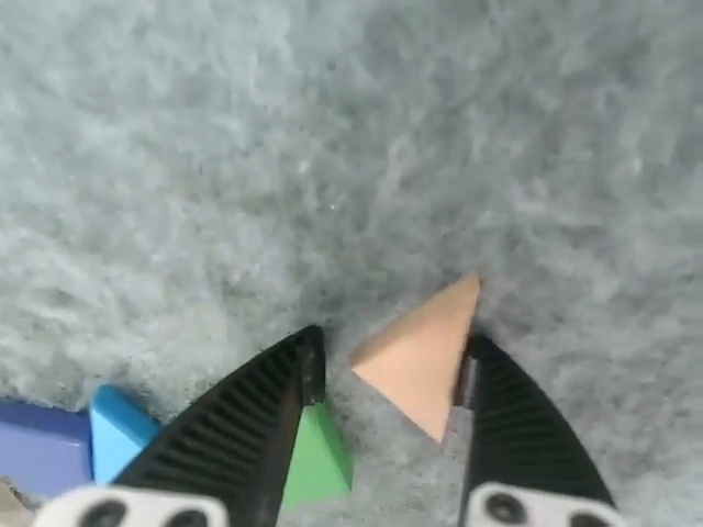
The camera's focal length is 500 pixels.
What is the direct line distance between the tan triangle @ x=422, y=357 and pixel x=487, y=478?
approximately 3.2 centimeters
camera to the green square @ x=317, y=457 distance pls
approximately 12.9 centimeters
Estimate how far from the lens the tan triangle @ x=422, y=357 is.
approximately 10.9 centimeters
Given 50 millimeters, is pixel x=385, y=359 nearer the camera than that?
no
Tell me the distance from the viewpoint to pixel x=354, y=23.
approximately 8.0 centimeters
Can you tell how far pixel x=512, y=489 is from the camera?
approximately 7.7 centimeters
